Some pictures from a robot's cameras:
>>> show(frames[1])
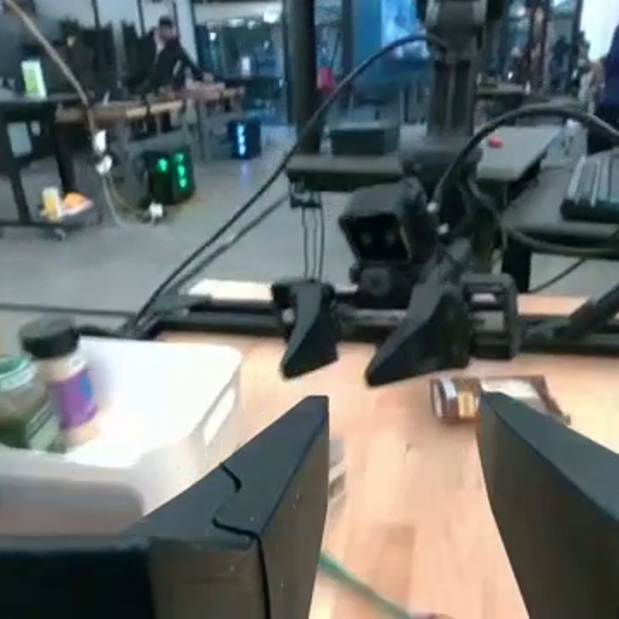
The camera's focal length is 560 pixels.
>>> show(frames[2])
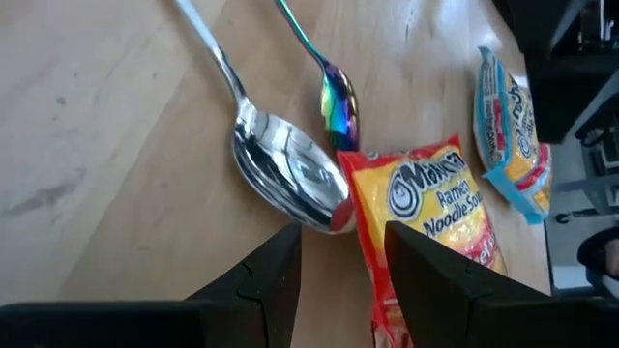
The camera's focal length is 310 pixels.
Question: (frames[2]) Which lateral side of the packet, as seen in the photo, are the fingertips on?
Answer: left

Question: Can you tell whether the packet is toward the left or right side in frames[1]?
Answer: right

